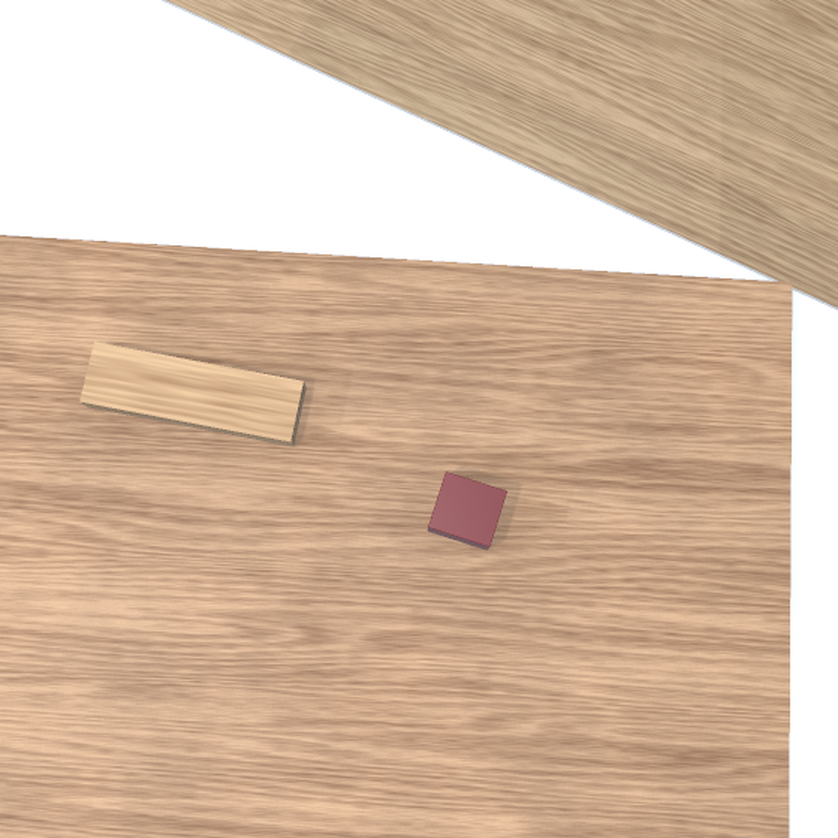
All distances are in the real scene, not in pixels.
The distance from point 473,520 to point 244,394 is 118 mm.
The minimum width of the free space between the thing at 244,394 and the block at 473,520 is 71 mm.
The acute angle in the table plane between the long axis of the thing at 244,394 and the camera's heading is 81 degrees.
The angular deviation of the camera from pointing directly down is 10 degrees.
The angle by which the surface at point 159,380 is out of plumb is 90 degrees.
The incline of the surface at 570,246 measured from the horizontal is 0 degrees.
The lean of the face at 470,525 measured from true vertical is 90 degrees.
